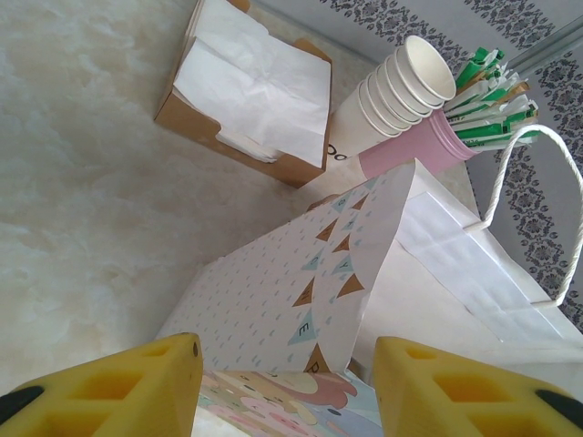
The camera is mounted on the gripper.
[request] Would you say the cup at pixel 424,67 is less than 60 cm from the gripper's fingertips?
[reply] Yes
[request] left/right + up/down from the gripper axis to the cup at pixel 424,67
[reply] 16.2 cm to the right and 5.1 cm up
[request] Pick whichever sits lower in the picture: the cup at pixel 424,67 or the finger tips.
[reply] The finger tips
